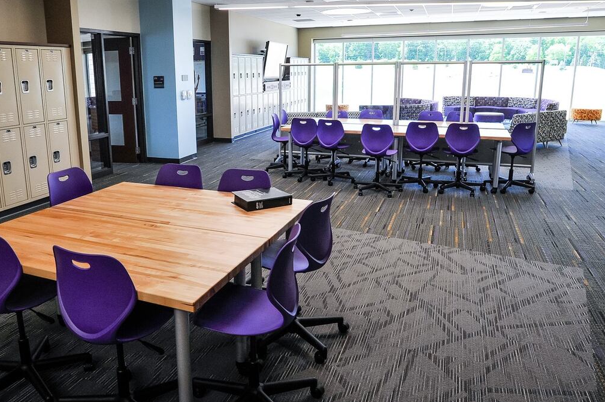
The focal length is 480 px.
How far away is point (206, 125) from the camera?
10.4 metres

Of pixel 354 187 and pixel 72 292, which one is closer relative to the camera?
pixel 72 292

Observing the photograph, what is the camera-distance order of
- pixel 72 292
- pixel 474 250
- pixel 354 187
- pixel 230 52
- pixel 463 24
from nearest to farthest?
pixel 72 292, pixel 474 250, pixel 354 187, pixel 230 52, pixel 463 24

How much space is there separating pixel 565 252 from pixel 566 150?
6074 mm

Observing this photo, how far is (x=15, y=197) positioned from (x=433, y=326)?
4619 mm

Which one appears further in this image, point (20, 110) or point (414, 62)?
point (414, 62)

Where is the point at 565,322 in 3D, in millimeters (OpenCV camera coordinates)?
(1657, 764, 3327)

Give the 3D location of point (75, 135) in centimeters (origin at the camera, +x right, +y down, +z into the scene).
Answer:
(-306, -88, 606)

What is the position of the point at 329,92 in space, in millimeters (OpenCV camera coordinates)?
(861, -3656, 15992)

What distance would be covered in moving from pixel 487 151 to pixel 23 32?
6.60m

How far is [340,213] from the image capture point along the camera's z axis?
552 centimetres

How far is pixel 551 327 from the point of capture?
3.26 meters

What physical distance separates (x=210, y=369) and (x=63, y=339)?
102 cm

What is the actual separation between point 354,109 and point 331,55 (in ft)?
7.95

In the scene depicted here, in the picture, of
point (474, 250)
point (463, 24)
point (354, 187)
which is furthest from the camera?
point (463, 24)

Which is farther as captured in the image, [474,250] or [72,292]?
[474,250]

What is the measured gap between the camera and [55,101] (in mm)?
5572

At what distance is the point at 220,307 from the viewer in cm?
228

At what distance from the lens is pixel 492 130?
7.06 metres

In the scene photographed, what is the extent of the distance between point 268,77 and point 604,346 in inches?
402

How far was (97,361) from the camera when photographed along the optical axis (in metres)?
2.69

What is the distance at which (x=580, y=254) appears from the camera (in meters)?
4.47

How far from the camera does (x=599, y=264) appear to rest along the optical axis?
14.0ft
